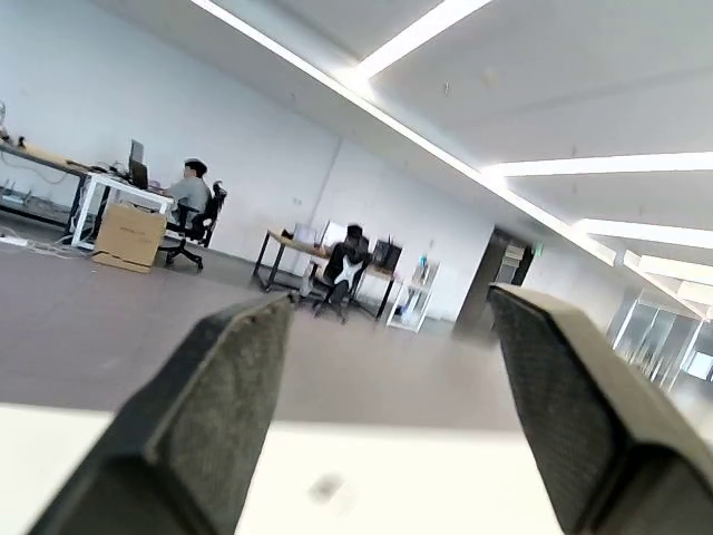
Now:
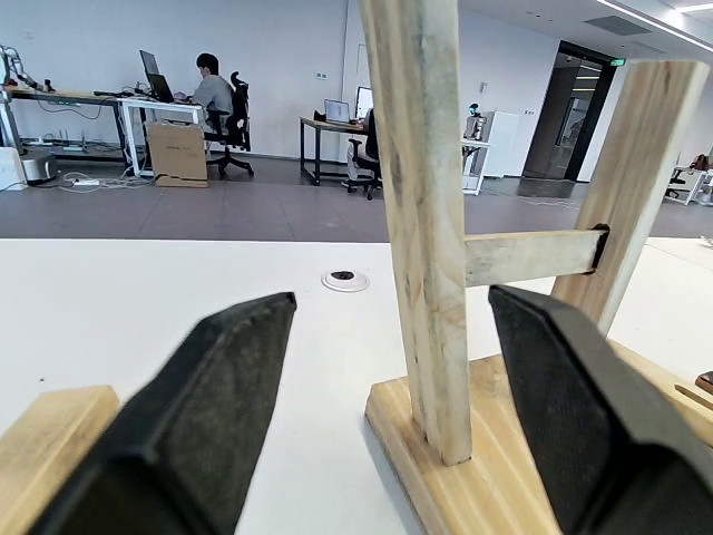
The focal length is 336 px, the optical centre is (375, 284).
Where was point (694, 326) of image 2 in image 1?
out of view
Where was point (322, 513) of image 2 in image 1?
out of view
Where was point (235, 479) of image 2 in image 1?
on the gripper
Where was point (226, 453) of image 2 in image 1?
on the gripper
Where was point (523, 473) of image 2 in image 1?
out of view
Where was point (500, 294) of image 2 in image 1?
on the gripper
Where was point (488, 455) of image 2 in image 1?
out of view
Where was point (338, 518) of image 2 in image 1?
out of view
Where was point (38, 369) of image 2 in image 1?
out of view
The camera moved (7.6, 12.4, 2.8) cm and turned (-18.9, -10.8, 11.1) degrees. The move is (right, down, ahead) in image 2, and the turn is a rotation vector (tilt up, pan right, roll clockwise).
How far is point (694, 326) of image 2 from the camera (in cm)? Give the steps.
Match in image 1: out of view, so can't triangulate
Depth by eye: about 45.8 cm
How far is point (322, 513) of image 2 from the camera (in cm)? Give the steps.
Match in image 1: out of view, so can't triangulate
Depth by eye: about 18.1 cm
